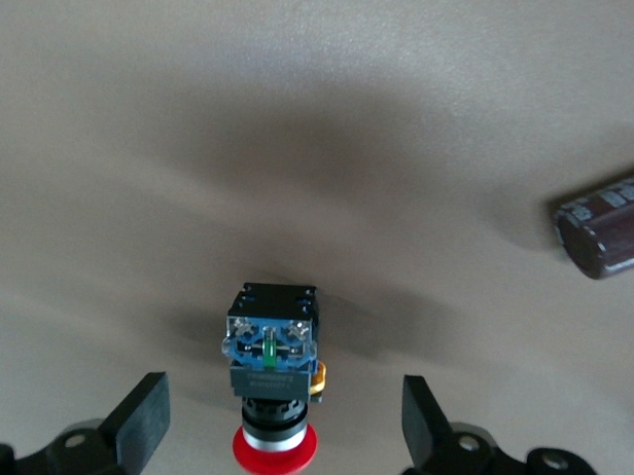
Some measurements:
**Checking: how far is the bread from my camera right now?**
The camera can't see the bread from here.

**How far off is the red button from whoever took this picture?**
The camera is 15.4 centimeters from the red button.

